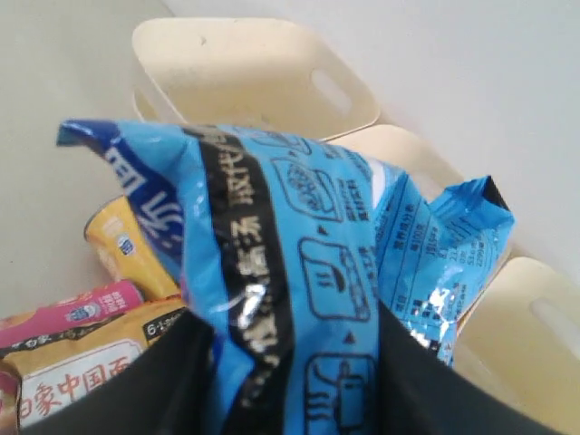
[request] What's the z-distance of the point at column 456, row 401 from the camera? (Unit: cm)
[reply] 6.9 centimetres.
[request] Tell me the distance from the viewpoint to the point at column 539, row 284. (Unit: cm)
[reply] 43.1 centimetres.
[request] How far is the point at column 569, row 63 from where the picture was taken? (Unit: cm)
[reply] 38.0 centimetres.
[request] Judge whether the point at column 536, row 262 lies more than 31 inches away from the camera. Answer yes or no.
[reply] No.
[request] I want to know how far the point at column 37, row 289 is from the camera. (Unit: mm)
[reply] 373 millimetres.
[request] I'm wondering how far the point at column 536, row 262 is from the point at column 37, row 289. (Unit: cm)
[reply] 44.2 centimetres.
